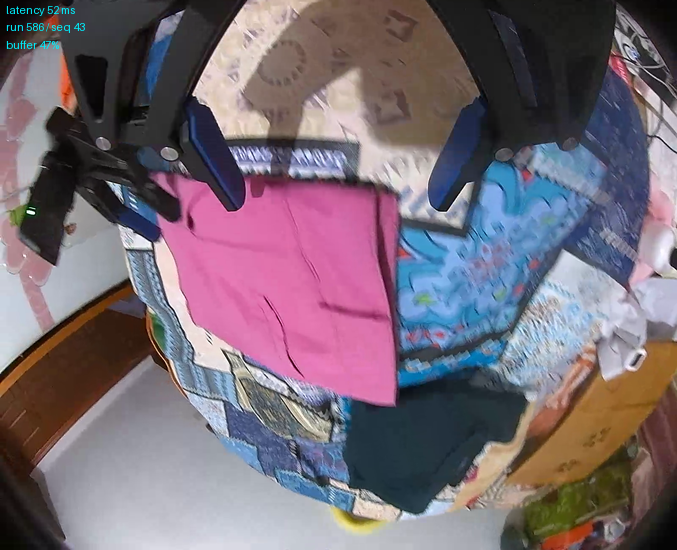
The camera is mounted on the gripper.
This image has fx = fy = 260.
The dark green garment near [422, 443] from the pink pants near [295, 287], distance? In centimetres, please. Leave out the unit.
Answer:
32
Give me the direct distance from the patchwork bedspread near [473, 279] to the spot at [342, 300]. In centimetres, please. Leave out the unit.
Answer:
9
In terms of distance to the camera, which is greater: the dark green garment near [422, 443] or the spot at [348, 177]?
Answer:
dark green garment near [422, 443]
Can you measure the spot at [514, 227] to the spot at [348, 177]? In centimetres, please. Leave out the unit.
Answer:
11
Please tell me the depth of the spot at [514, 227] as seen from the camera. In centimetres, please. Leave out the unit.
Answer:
13
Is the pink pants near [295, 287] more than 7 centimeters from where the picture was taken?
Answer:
yep
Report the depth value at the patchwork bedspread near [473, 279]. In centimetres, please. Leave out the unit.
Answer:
16
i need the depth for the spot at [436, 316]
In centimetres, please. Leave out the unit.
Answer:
18
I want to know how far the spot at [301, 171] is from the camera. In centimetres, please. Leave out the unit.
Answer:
14
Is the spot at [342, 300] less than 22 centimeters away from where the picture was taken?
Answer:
yep
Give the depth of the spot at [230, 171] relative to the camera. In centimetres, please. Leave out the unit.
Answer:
9
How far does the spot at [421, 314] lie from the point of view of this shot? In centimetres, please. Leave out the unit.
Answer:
18
